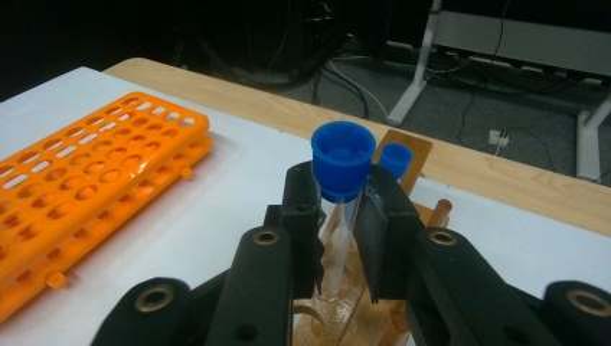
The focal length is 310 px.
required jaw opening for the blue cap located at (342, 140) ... 1.3cm
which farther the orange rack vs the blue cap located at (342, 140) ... the orange rack
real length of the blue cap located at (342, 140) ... 2.0cm
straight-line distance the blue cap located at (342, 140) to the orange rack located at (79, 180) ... 28.1cm
